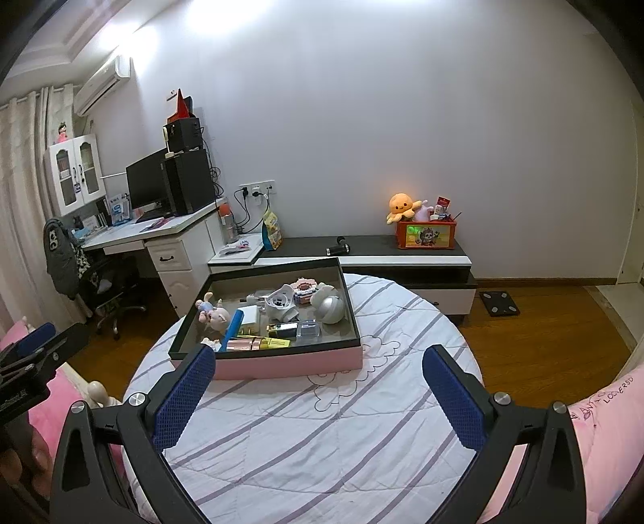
Which lies at the greater depth: the point at (494, 173) or the point at (530, 283)?

The point at (530, 283), it's more distant.

Which lies at the greater depth: the point at (441, 234) or the point at (414, 420)?

The point at (441, 234), it's more distant.

Range to the point at (389, 256)?

1.23 meters.

